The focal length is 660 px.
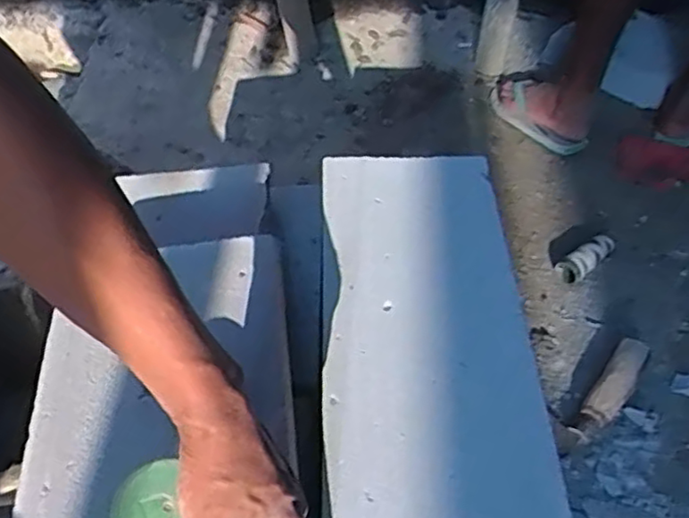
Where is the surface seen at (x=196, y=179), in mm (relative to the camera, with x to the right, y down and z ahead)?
(-178, -95, 795)

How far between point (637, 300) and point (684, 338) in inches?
3.40

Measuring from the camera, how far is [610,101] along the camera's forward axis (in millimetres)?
1278

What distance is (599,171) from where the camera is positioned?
1215 mm

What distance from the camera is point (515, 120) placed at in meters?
1.306

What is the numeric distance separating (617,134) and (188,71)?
920 millimetres

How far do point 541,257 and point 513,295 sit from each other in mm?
479

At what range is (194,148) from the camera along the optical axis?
130.2cm

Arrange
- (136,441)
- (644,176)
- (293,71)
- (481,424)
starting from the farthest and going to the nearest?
(293,71)
(644,176)
(481,424)
(136,441)

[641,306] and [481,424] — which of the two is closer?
[481,424]

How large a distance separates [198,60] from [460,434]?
1.197 m

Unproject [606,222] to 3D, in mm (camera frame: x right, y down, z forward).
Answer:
(453, -62, 1143)

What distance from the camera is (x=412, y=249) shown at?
0.703 m

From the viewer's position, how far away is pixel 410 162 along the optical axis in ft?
2.595

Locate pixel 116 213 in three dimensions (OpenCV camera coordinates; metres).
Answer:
(-0.115, -0.023, 0.335)

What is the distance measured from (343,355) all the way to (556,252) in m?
0.605

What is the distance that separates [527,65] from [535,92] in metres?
0.181

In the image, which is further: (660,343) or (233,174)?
(660,343)

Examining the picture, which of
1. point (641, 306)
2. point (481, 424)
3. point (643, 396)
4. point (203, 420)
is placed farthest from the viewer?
point (641, 306)

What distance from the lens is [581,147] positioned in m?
1.241

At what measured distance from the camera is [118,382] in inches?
20.57

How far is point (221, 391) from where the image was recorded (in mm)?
370

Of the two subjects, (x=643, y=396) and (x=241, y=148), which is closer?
(x=643, y=396)
